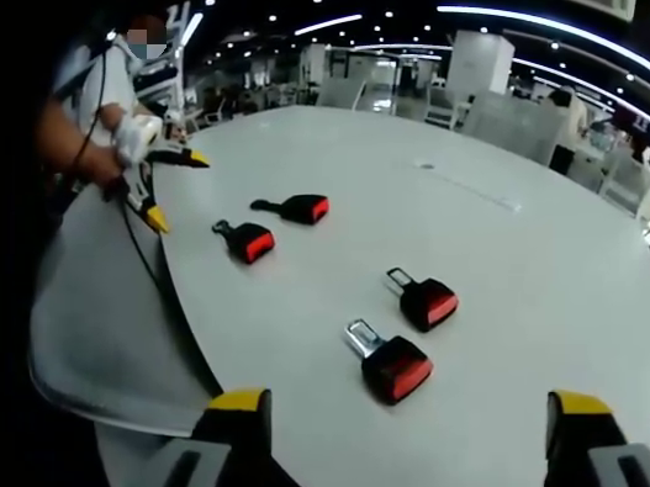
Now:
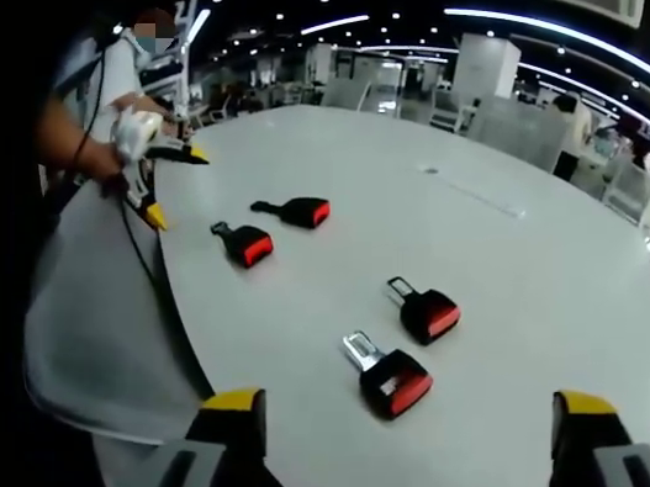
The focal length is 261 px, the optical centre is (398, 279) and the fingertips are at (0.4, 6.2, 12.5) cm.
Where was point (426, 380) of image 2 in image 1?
[426, 365]
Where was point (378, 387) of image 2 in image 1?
[379, 373]
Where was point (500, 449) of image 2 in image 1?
[499, 435]
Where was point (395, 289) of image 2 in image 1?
[394, 279]
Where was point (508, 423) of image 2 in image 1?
[507, 409]
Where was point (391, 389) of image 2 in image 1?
[392, 375]
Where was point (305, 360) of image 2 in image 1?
[308, 350]
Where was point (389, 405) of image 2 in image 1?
[390, 390]
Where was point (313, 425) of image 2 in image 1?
[317, 413]
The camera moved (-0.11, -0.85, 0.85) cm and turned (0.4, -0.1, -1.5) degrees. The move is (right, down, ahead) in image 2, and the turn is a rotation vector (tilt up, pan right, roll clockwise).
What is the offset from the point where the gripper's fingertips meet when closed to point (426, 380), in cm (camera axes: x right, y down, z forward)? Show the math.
Same point in image 1: (426, 365)
Lens distortion: too large to triangulate
Depth by eye: about 20.7 cm
Right of the camera: about 2.3 cm
Down from the camera: about 8.4 cm
From the fingertips = (right, down, depth) - fingertips = (2.3, 8.4, 20.7) - (0.4, 6.2, 12.5) = (1.9, 2.2, 8.2) cm
Between the fingers? no
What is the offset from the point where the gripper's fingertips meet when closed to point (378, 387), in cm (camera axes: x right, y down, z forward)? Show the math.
Same point in image 1: (379, 373)
Lens distortion: too large to triangulate
Depth by eye: about 19.6 cm
Right of the camera: about -1.7 cm
Down from the camera: about 8.6 cm
From the fingertips = (right, down, depth) - fingertips = (-1.7, 8.6, 19.6) - (0.4, 6.2, 12.5) = (-2.1, 2.4, 7.1) cm
Between the fingers? no
